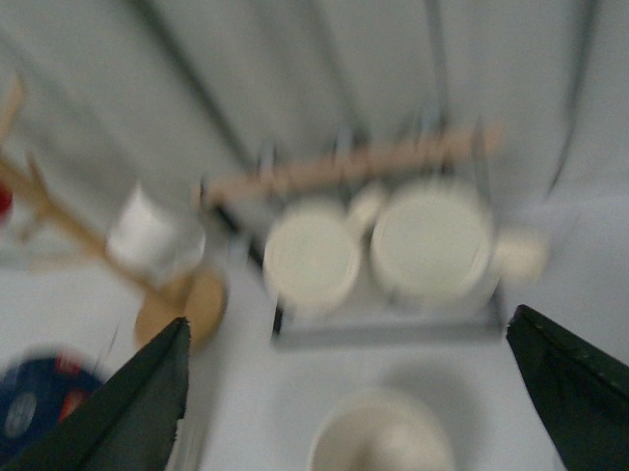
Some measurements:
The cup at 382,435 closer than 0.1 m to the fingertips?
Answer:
no
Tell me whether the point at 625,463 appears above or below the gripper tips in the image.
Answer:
below
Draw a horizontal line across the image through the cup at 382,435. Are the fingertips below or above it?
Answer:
above
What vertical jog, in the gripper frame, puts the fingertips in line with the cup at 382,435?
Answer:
down: 0.213 m
